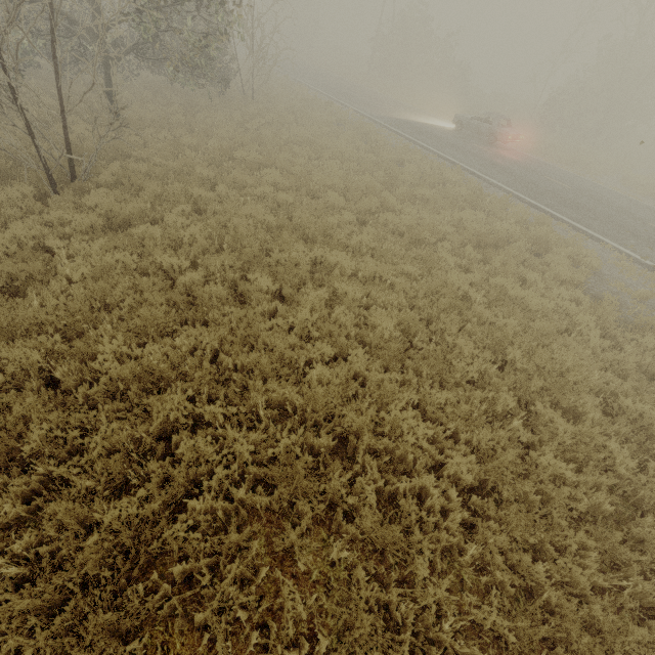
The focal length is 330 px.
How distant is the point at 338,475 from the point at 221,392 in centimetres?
187

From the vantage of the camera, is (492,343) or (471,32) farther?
(471,32)

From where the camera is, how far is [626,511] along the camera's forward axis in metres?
4.61

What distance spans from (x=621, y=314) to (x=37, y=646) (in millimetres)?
11625

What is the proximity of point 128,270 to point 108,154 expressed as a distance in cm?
688

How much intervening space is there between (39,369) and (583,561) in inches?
292

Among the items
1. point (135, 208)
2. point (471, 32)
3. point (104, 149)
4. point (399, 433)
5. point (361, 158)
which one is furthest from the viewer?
point (471, 32)

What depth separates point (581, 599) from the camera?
371 centimetres

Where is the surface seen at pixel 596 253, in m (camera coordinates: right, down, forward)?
(8.10, -2.24, 9.88)

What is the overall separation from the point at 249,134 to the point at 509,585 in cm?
1612

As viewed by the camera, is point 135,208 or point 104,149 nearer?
point 135,208

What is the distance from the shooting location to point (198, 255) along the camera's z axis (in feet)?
23.2

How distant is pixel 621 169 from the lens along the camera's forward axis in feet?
71.5

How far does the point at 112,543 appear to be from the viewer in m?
3.08

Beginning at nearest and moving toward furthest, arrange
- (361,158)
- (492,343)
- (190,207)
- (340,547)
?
(340,547) → (492,343) → (190,207) → (361,158)

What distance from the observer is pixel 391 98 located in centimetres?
2853

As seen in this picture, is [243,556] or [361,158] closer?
[243,556]

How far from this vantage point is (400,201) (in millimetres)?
11367

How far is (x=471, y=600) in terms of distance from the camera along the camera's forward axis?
333 centimetres

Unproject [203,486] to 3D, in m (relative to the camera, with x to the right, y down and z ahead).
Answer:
(-1.53, 1.96, 4.04)

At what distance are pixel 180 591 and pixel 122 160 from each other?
1171 centimetres

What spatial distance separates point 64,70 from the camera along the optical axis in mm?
15336

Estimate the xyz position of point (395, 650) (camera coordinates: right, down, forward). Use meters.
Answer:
(0.67, 3.17, 3.21)
